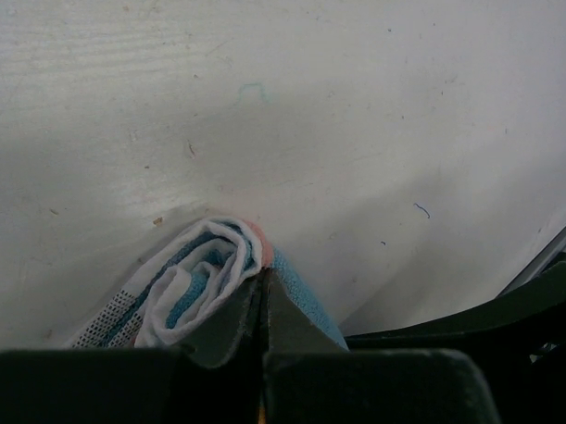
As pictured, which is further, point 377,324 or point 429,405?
point 377,324

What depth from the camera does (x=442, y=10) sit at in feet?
0.73

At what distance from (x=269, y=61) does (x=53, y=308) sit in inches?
4.80

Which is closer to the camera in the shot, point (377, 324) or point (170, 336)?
point (170, 336)

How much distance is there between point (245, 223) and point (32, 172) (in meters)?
0.07

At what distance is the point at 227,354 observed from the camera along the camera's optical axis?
69 mm

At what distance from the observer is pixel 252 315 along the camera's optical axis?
9.6 cm

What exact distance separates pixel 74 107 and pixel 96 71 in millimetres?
13

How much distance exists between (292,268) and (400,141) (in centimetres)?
10.9

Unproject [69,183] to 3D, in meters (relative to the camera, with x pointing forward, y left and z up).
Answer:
(0.113, 0.067, 0.009)

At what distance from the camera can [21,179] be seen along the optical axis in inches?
4.16

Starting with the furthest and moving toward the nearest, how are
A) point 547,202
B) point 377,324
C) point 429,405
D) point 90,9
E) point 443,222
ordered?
point 547,202, point 443,222, point 377,324, point 90,9, point 429,405

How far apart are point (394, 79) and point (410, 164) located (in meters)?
0.05

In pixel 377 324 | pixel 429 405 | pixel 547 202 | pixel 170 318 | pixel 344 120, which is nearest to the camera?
pixel 429 405

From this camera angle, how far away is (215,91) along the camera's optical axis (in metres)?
0.14

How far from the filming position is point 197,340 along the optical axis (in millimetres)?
79

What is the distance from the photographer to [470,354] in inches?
6.39

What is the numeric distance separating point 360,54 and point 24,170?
15.7cm

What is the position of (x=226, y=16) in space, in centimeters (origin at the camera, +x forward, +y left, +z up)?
(13.7, 2.1, 7.5)

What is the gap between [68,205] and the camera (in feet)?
0.37

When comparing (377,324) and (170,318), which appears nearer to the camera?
(170,318)

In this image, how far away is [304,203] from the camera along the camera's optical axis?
0.18 meters

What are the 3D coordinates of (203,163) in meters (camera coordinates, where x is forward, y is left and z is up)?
(0.141, 0.031, 0.019)
